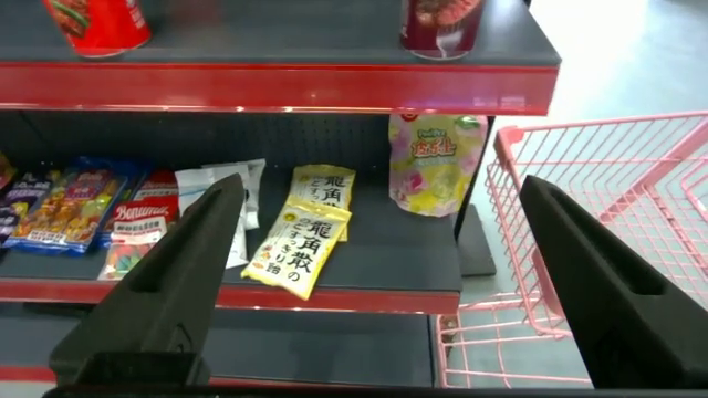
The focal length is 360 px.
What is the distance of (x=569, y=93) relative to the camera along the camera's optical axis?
2105mm

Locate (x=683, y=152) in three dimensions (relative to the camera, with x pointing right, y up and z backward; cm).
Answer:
(59.3, 8.4, -65.4)

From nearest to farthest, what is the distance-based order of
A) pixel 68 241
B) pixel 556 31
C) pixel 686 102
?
pixel 68 241 → pixel 686 102 → pixel 556 31

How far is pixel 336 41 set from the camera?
0.314 metres

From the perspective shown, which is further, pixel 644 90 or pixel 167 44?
pixel 644 90

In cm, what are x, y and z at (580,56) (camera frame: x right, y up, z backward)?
(147.9, 92.3, -236.1)

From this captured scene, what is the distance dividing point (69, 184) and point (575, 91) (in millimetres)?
2398

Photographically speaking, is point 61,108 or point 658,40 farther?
point 658,40

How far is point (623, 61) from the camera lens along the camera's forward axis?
7.591 feet

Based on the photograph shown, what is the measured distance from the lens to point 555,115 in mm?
1967

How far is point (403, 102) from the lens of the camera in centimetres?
31.2

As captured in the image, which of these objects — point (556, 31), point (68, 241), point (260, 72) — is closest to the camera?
point (260, 72)

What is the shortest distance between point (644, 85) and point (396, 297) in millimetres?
2385

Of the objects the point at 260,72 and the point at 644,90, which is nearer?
the point at 260,72

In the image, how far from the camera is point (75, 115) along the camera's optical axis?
2.468 feet

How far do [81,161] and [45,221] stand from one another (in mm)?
158

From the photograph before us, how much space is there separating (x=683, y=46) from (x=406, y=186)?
9.395 ft

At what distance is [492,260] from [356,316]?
1.754 feet

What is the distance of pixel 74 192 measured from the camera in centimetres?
74.0

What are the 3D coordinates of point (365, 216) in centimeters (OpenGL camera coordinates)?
(2.6, -3.5, -72.5)

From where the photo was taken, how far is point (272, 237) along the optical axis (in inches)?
26.31

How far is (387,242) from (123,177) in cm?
57.0

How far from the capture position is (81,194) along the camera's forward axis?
73.7 cm
